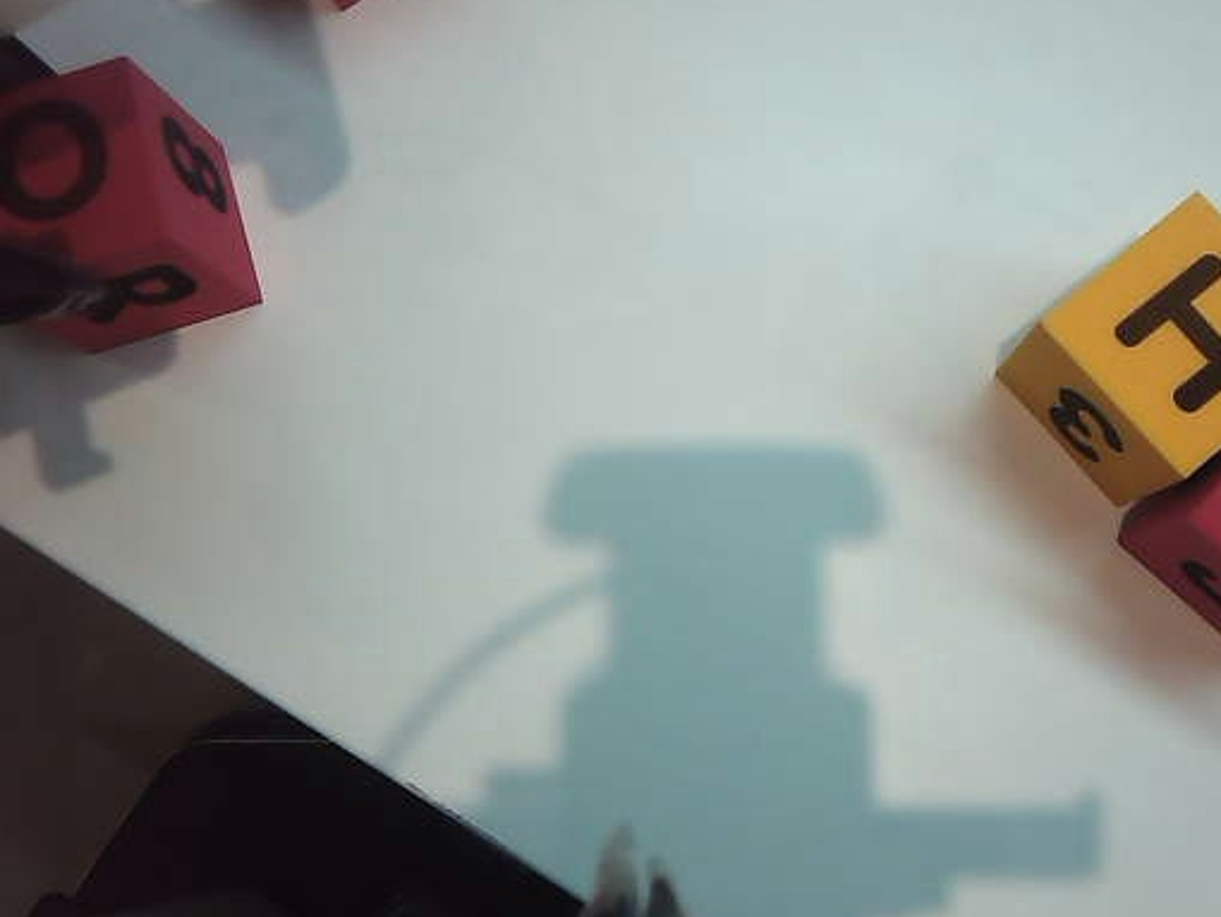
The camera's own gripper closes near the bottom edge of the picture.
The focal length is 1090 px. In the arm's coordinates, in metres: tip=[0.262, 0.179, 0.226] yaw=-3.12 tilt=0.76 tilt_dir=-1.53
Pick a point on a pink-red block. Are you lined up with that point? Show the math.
Pink-red block: pixel (92, 171)
Where the gripper would land if lowered vertically: (723, 776)
Error right in the image: about -0.155 m
Error up in the image: about 0.140 m
Image right, in the arm's axes = (cos(yaw), sin(yaw)) = (cos(-3.12), sin(-3.12)) = (-1.000, -0.022)
Image up, in the arm's axes = (-sin(yaw), cos(yaw)) = (0.022, -1.000)
Move = error right * image right + error up * image up = -0.155 * (-1.000, -0.022) + 0.140 * (0.022, -1.000) = (0.158, -0.137) m
Target = tip + move = (0.262, 0.179) + (0.158, -0.137) = (0.420, 0.042) m
Distance to move = sqrt(0.158^2 + (-0.137)^2) = 0.209 m
Lined up (within 0.02 m)? 0.209 >= 0.02, so no
